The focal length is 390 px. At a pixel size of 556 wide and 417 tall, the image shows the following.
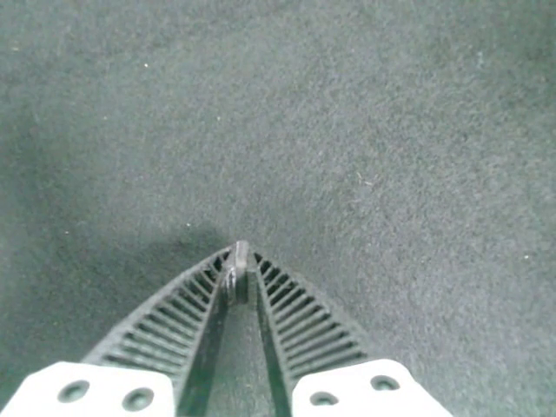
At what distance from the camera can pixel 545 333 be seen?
12.2 cm

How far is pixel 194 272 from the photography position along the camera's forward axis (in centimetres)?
10.9

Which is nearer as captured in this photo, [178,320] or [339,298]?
[178,320]

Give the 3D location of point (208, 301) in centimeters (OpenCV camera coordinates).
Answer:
(-1.6, 2.5, 10.1)

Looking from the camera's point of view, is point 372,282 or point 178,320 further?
point 372,282

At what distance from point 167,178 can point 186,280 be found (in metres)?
0.049

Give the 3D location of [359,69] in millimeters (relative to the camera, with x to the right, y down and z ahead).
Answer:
(31, -47, 139)

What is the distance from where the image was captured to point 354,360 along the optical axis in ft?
0.270

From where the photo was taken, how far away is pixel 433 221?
0.128 meters

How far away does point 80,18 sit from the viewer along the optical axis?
15.3 cm

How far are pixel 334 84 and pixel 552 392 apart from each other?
12.0 centimetres

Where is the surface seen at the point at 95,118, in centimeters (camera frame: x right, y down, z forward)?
(-6.5, -3.1, 14.7)

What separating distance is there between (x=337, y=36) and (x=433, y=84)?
0.123 ft

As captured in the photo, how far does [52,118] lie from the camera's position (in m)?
0.149

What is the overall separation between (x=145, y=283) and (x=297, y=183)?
0.064 m

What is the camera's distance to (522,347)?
12.2 cm

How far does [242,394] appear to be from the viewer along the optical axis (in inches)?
5.03

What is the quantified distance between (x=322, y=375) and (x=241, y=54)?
0.371 feet

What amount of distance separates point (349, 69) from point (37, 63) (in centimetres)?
11.8

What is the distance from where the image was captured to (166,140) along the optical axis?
0.470 ft

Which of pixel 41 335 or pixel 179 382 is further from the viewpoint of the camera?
pixel 41 335
